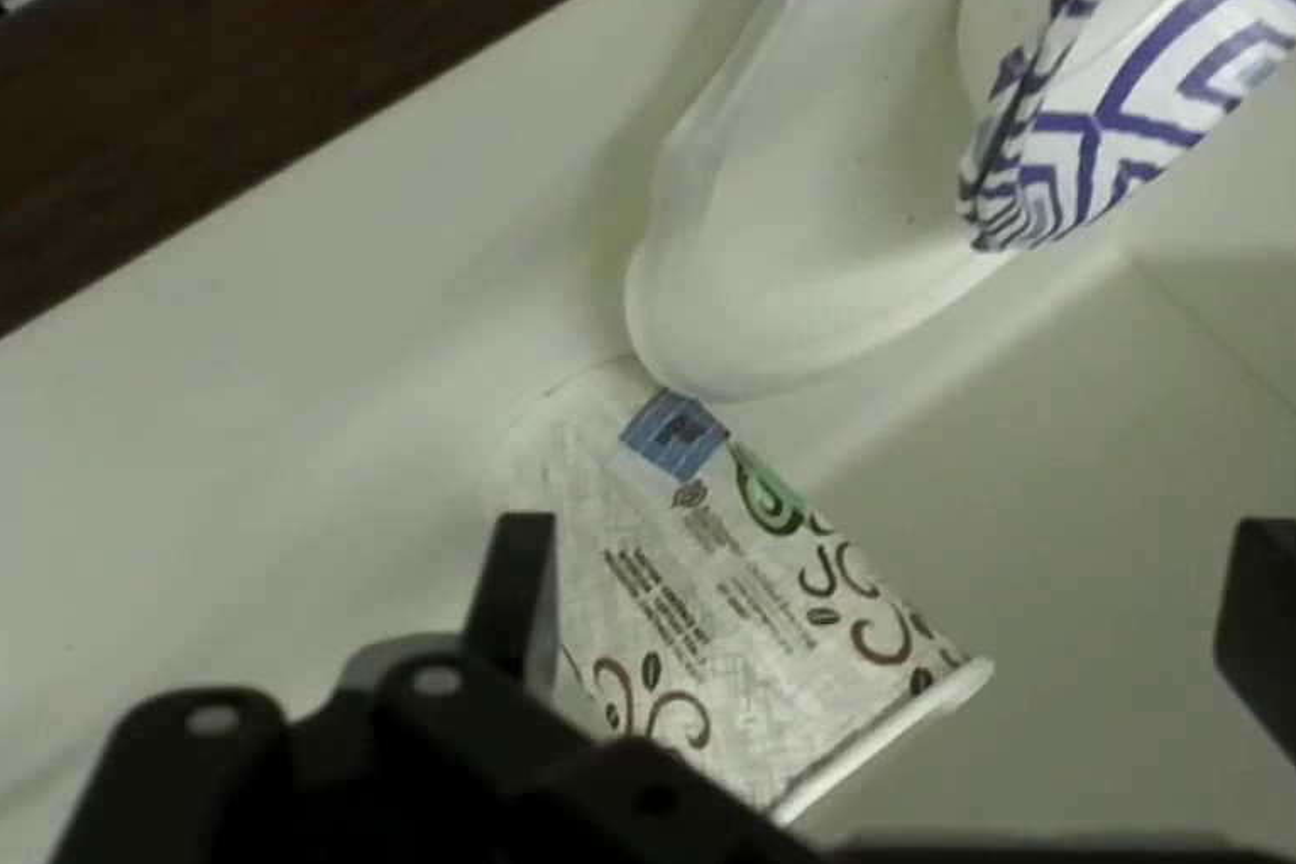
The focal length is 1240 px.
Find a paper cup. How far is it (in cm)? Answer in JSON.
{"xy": [753, 658], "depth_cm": 26.4}
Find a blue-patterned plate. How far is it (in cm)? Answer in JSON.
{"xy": [1085, 129], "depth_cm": 31.8}
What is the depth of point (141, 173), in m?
0.190
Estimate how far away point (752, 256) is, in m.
0.280
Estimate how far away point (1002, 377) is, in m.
0.510
